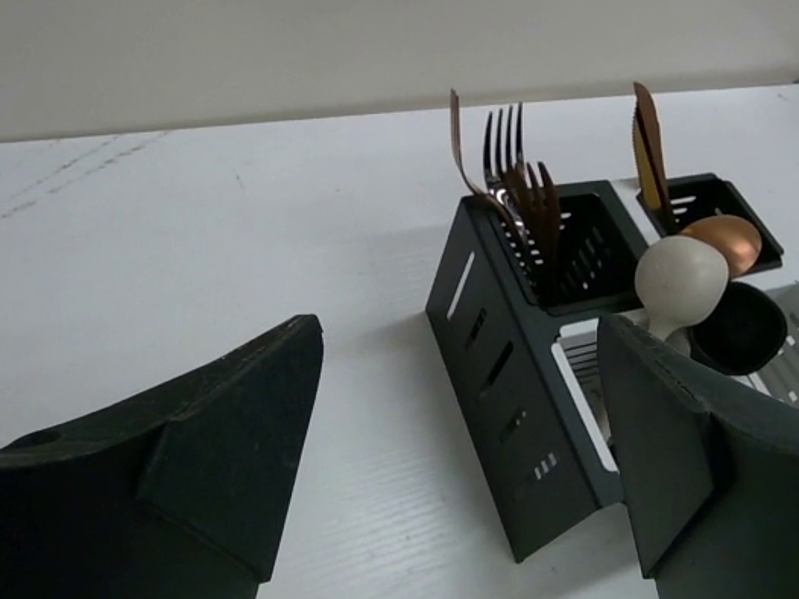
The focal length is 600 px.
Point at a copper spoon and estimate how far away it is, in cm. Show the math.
Pixel: (735, 237)
Edge pixels: (703, 219), (755, 261)
Apparent size = sqrt((755 - 703)**2 + (261 - 219)**2) = 67 px
Physical size ~ 3.6 cm
Distance from the camera = focal length * physical size / apparent size = 600 * 3.6 / 67 = 32.2 cm
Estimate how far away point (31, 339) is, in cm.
37.2
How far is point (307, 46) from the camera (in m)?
0.492
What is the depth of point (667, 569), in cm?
9.5
